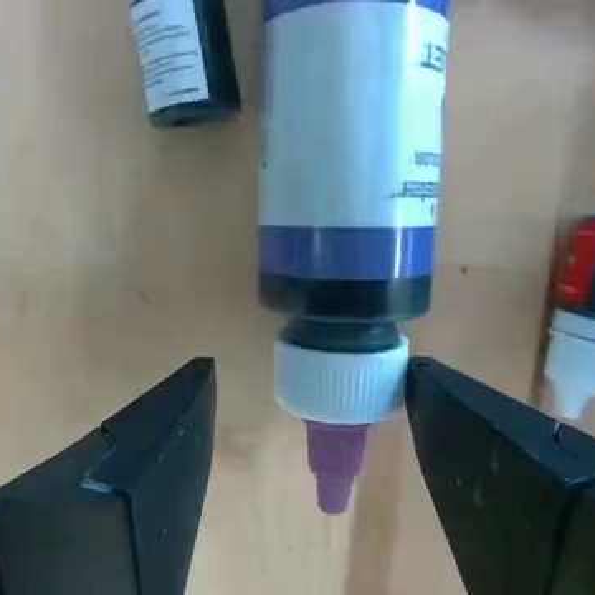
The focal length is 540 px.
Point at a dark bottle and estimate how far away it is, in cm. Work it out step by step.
Location: (179, 57)
Edge pixels: (139, 66), (232, 51)
Span in the image = √((232 - 139)² + (66 - 51)²) = 94 px
Physical span ≈ 2.0 cm
Distance = focal length · physical span / span in the image = 540 · 2.0 / 94 = 11.5 cm
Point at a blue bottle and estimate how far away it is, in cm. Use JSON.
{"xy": [347, 147], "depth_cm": 9.1}
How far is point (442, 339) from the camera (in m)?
0.139
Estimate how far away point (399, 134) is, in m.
0.092
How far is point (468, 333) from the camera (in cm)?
14.0
